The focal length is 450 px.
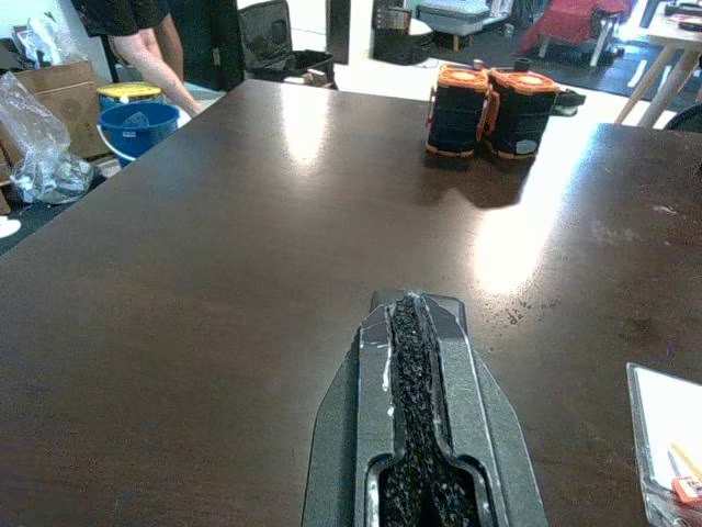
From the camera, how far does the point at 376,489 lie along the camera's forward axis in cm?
6.2

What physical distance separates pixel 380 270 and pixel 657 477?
20.8 cm

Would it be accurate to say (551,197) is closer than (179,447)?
No

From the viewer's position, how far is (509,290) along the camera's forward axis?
1.132 ft

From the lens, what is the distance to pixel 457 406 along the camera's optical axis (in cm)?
7.0

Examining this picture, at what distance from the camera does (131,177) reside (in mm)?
453

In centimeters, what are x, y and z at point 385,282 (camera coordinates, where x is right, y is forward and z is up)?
(2.5, 34.3, -0.7)

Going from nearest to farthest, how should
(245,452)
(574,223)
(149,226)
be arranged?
(245,452) < (149,226) < (574,223)

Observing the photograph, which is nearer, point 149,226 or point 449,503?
point 449,503

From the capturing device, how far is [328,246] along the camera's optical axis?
378 mm

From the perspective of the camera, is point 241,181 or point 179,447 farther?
point 241,181

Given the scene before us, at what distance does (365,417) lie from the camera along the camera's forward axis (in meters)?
0.070

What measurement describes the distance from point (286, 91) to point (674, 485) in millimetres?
666

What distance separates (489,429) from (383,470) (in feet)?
0.059

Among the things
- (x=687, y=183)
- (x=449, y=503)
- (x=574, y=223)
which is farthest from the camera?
(x=687, y=183)

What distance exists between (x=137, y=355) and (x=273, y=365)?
0.081 m

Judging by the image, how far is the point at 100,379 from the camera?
0.258 m

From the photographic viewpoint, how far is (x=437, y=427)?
0.067 meters

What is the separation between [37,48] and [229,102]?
1.374 m

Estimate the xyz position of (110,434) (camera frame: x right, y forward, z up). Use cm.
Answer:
(-12.2, 23.2, -8.1)

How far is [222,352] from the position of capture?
278mm

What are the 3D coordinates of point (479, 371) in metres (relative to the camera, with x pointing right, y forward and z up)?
(0.023, 0.082, -0.018)
